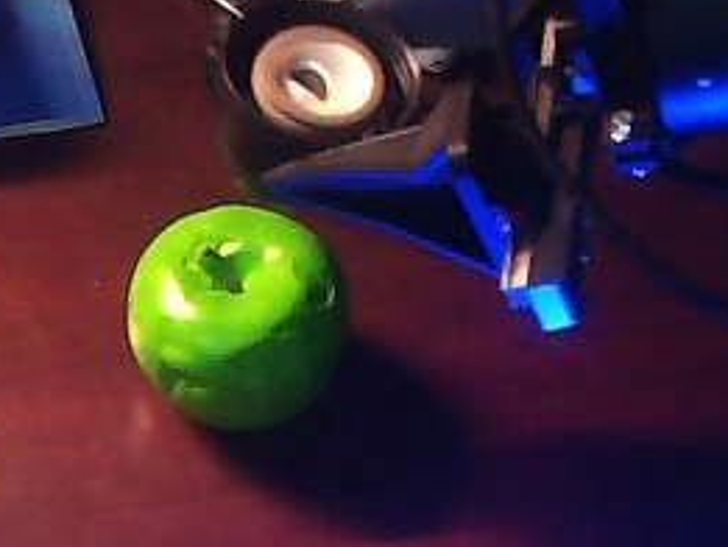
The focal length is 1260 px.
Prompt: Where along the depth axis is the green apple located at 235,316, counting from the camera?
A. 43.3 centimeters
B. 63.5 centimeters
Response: A.

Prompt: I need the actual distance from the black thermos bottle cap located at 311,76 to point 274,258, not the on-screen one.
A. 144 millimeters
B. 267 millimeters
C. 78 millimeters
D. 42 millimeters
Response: C.

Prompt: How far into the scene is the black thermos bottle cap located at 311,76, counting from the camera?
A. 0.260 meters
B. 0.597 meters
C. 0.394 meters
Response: C.

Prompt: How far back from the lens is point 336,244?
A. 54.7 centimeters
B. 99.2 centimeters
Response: A.

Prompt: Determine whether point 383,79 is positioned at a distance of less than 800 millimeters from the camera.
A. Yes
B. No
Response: A.

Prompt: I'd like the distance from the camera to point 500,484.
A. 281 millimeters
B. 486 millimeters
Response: B.

